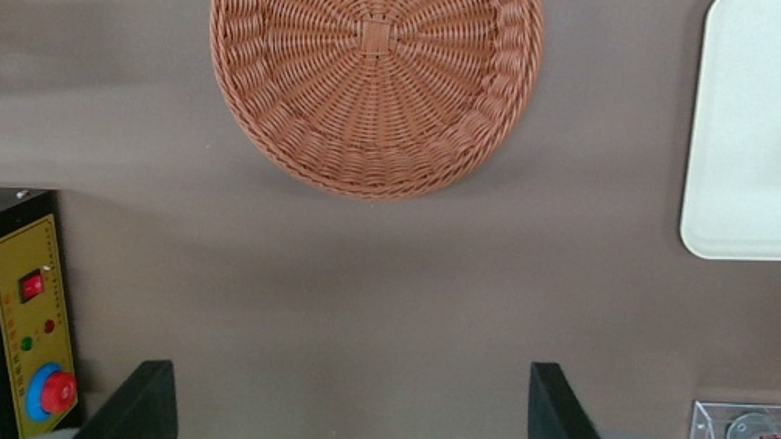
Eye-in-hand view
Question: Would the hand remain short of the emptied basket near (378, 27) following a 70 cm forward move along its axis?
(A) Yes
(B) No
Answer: (B) No

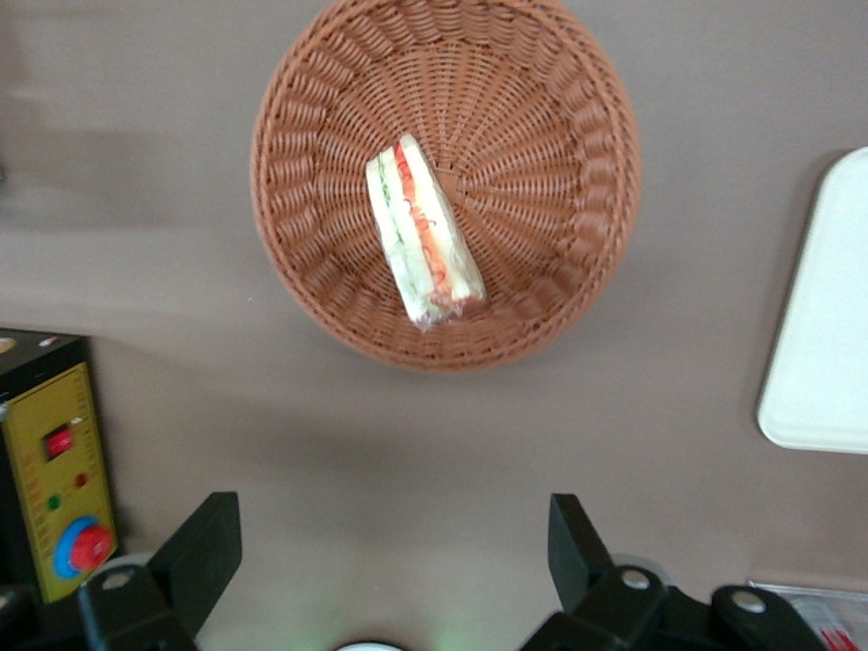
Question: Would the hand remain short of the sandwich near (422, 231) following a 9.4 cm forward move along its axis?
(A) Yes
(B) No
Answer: (A) Yes

